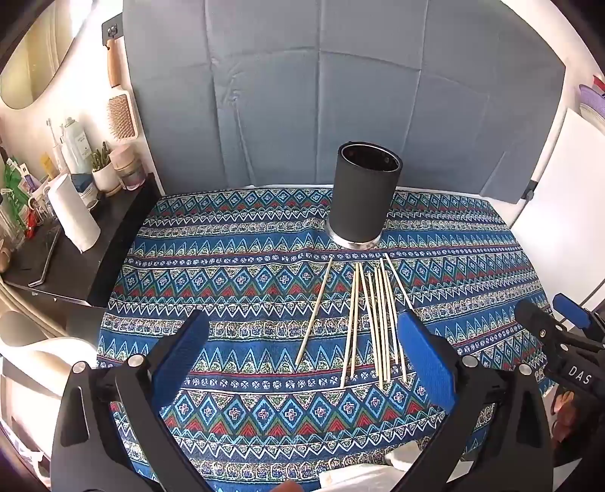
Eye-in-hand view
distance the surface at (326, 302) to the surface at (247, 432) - 22.8 cm
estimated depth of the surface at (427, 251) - 43.4 cm
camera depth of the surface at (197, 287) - 36.0 cm
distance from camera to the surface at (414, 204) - 53.4 cm
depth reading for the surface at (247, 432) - 21.9 cm
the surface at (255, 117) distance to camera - 40.7 cm
